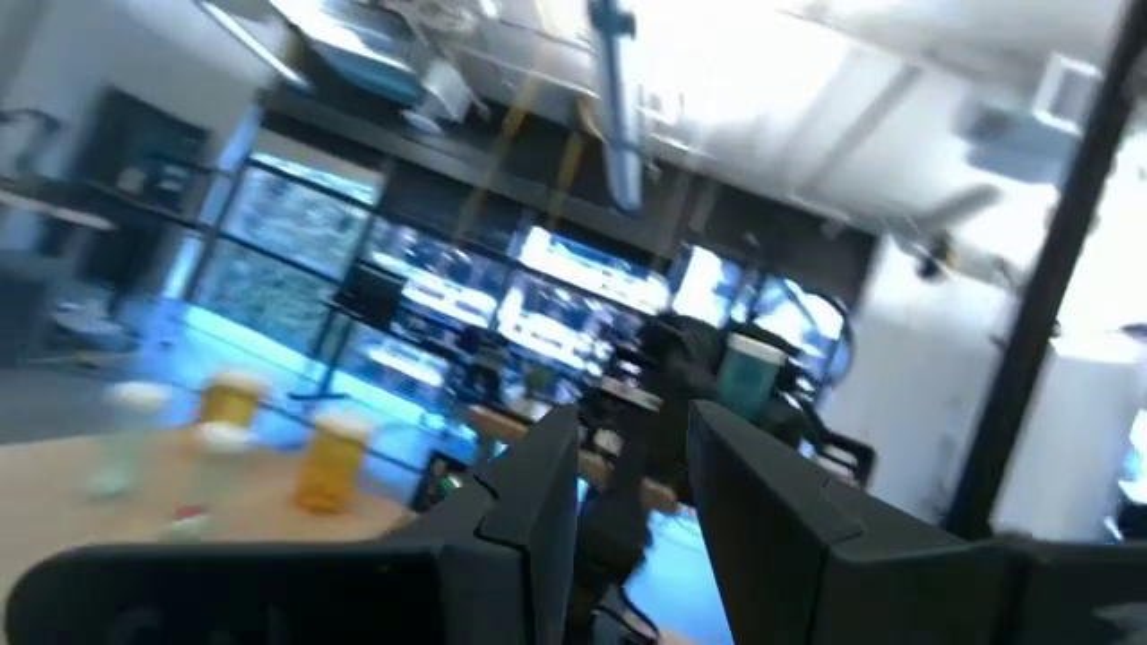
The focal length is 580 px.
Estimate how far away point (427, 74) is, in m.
4.168
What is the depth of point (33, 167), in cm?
309.4
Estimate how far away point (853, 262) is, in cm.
448.4
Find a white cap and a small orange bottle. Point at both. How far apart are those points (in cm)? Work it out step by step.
White cap: at (224, 438), depth ≈ 31.8 cm
Small orange bottle: at (336, 450), depth ≈ 41.2 cm
Offset in the image plane ≈ 3.5 cm
Depth offset = 41.2 - 31.8 = 9.4 cm
Total distance = √(offset in the image plane² + depth offset²) = √(3.5² + 9.4²) = 10.0 cm
